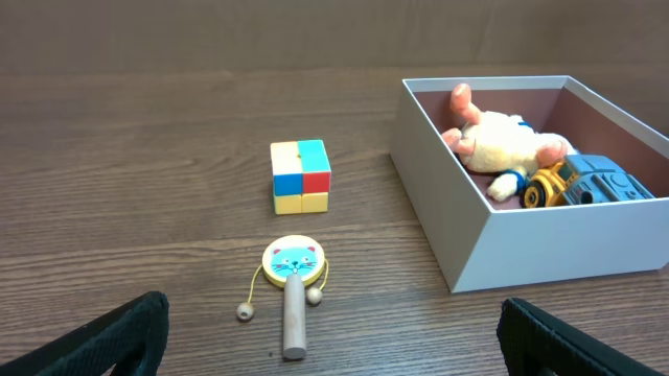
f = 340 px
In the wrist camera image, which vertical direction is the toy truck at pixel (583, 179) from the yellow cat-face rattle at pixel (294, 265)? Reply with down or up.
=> up
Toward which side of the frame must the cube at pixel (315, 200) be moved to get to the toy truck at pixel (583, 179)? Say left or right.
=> right
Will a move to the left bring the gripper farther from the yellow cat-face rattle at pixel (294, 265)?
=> no
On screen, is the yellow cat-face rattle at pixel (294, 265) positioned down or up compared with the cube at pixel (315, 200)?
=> down
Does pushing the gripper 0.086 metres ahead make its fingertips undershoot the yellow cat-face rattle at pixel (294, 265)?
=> yes
